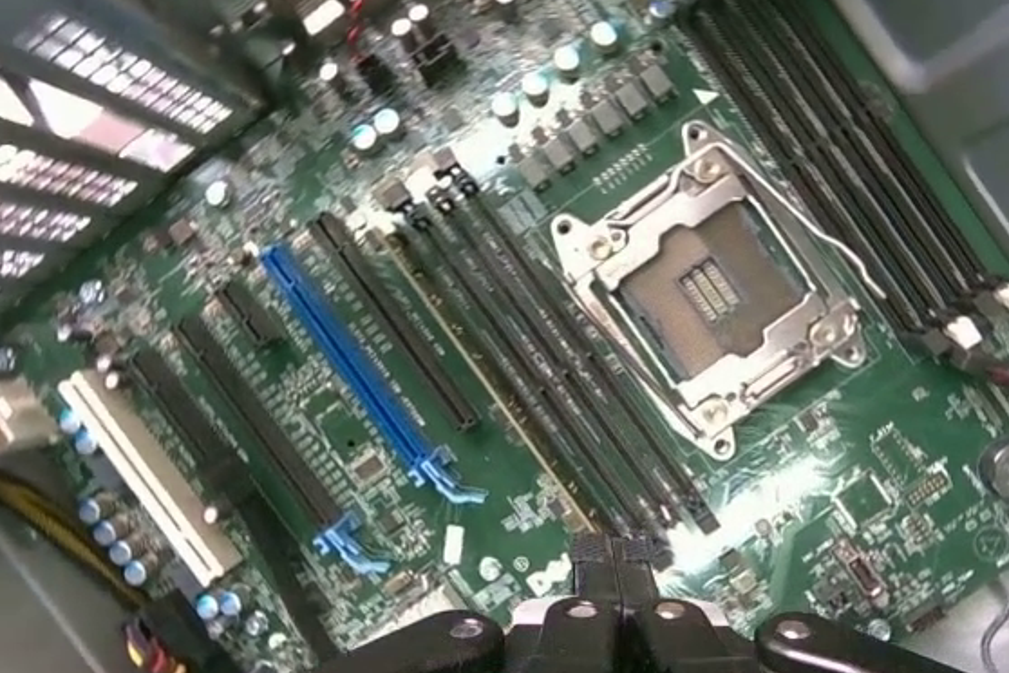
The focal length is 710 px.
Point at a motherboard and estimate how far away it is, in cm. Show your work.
Position in the image: (617, 257)
Edges: (201, 615), (917, 134)
Size in pixels = sqrt((917 - 201)^2 + (615 - 134)^2) = 863 px
Real size ≈ 30.6 cm
Depth = focal length * real size / size in pixels = 710 * 30.6 / 863 = 25.2 cm
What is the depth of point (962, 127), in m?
0.230
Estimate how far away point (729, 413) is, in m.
0.248
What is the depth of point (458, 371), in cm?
25.5
